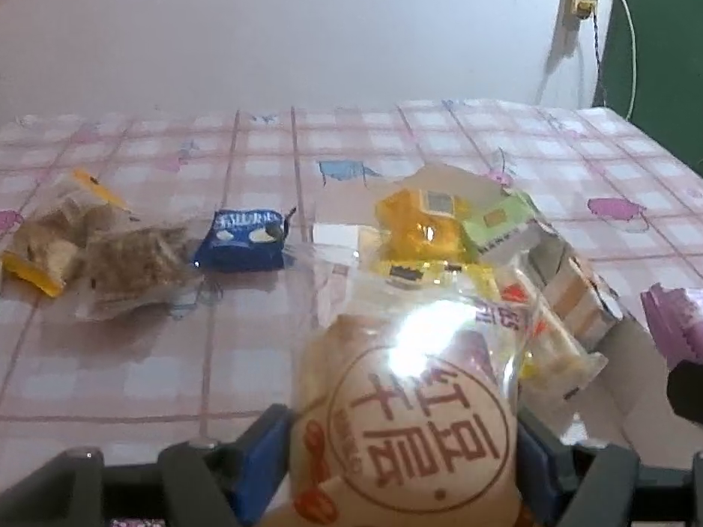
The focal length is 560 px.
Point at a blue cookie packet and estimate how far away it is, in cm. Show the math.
Location: (247, 250)
Edge pixels: (201, 241), (285, 241)
Size in the image = 285 − 201 = 84 px
Physical size ≈ 5.7 cm
Distance from the camera = focal length × physical size ÷ size in the image = 560 × 5.7 ÷ 84 = 38.0 cm
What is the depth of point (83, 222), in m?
0.355
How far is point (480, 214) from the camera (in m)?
0.419
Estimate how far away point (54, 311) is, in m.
0.320
